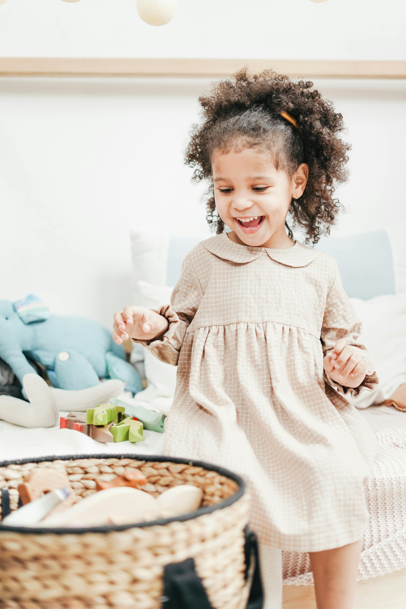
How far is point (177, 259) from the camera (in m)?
1.278
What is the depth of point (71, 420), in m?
0.947
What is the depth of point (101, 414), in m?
0.912
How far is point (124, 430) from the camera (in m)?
0.872
